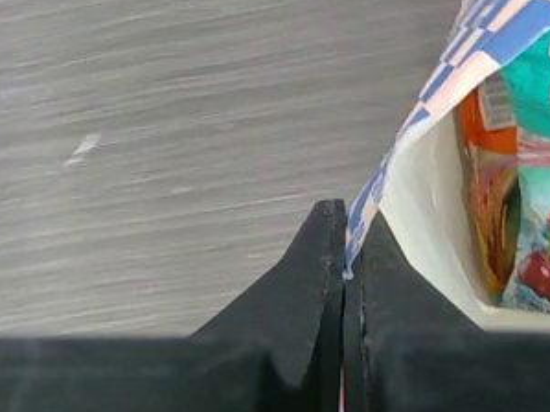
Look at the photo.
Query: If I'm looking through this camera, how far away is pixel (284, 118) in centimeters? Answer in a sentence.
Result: It's about 38.3 centimetres away.
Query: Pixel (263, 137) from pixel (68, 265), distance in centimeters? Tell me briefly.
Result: Best guess: 13.3 centimetres.
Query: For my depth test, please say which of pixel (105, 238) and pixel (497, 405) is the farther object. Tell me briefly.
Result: Pixel (105, 238), by depth.
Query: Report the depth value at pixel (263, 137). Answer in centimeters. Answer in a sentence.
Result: It's 38.7 centimetres away.
